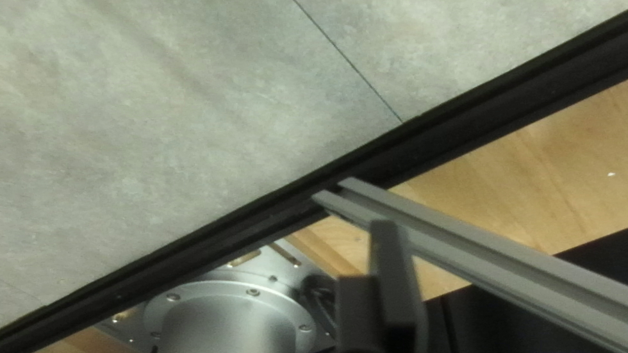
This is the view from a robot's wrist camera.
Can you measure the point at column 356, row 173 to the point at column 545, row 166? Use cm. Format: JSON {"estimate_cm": 10.2}
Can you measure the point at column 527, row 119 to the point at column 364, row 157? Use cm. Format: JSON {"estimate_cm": 7.9}
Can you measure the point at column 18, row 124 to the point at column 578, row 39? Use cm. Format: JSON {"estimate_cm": 27.2}
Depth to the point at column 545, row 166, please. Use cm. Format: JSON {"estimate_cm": 36.9}
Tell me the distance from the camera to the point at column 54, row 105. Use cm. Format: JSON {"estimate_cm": 34.6}
